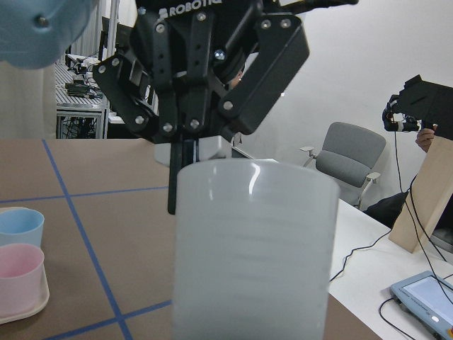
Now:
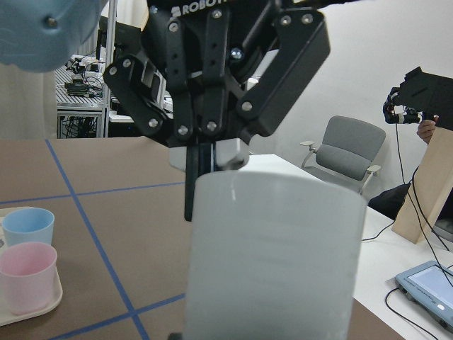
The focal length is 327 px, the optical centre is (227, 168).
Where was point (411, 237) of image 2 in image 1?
[408, 246]
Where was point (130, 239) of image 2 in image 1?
[121, 242]
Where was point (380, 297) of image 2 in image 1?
[374, 308]
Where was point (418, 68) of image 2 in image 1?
[418, 76]
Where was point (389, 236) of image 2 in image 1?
[386, 245]
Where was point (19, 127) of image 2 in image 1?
[18, 127]
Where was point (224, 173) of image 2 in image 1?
moved
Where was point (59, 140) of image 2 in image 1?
[56, 140]
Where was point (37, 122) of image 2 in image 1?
[35, 122]
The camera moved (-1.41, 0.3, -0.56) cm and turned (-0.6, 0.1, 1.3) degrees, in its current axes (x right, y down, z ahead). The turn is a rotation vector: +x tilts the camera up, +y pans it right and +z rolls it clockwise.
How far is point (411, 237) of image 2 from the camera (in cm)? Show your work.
Match in image 1: (408, 246)
Lens distortion: small
Without the rotation = (408, 246) rotated by (0.6, -0.1, -1.3) degrees = (409, 238)
Parallax in x = 409 − 411 = -2 px, too small to triangulate
Depth ≈ 113.8 cm
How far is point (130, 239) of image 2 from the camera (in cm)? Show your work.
Match in image 1: (121, 242)
Lens distortion: small
Without the rotation = (121, 242) rotated by (0.6, -0.1, -1.3) degrees = (122, 241)
Parallax in x = 122 − 130 = -8 px, too small to triangulate
Depth ≈ 68.8 cm
